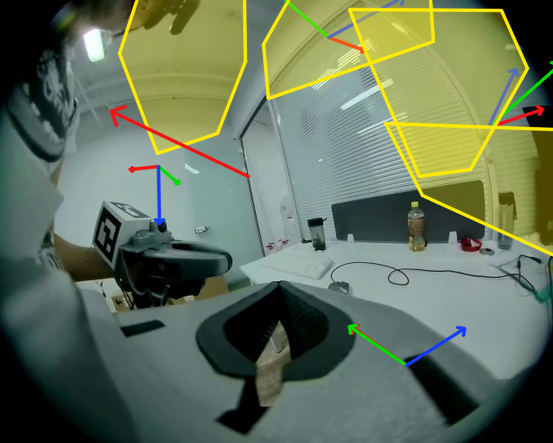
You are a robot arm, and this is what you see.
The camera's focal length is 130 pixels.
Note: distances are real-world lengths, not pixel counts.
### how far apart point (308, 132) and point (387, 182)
65.5 cm.

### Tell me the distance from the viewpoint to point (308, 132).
87.0 cm.

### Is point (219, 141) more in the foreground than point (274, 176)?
Yes.

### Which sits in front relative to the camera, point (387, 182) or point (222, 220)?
Point (387, 182).

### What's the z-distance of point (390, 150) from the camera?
49.0 cm.

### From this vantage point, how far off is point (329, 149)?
77.2 cm.

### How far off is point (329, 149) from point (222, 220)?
154.6 cm.

